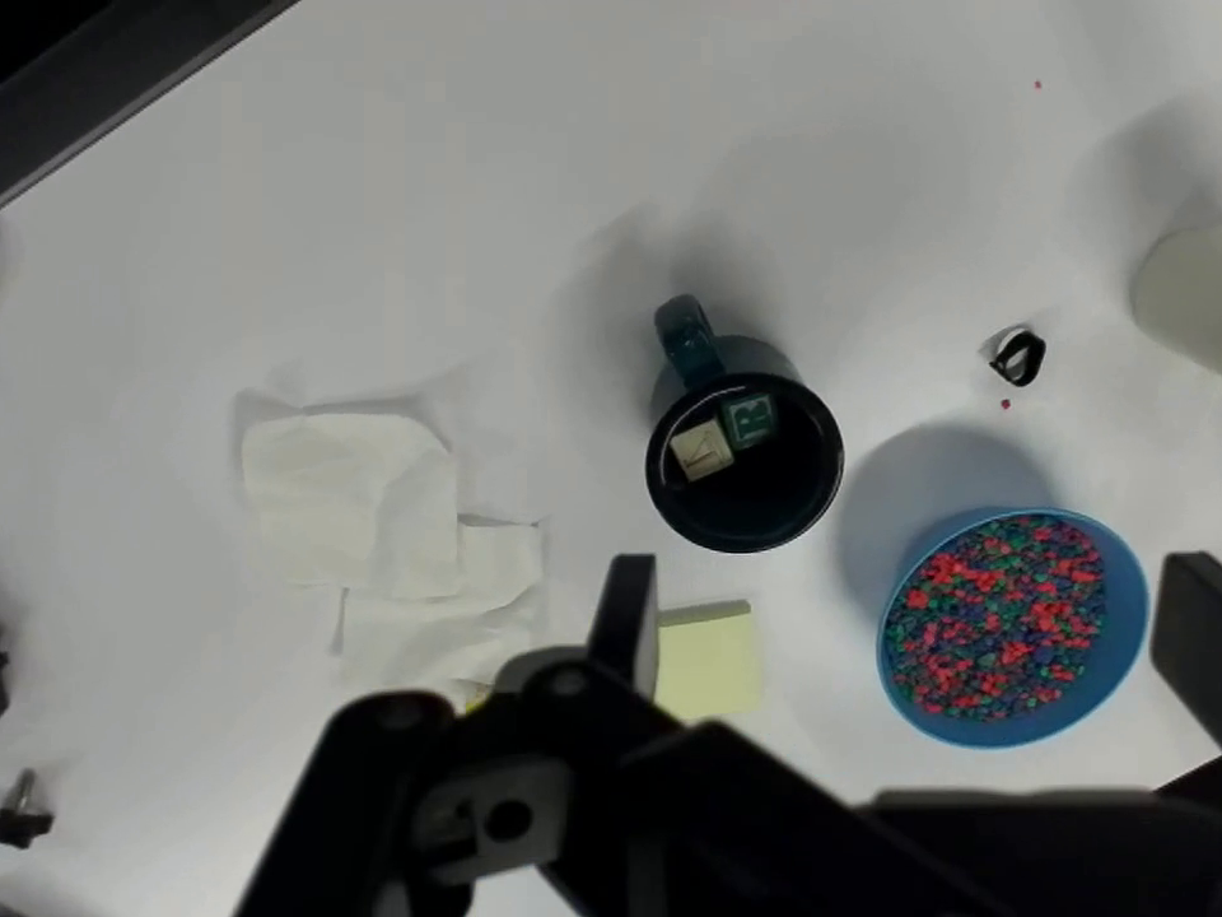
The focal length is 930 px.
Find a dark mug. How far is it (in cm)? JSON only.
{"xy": [744, 490], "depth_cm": 52.4}
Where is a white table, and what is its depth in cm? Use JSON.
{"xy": [425, 256], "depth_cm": 51.8}
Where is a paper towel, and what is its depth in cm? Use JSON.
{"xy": [357, 511], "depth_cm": 57.2}
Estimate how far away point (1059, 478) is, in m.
0.62
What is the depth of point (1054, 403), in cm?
59.7
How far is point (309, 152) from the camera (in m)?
0.49
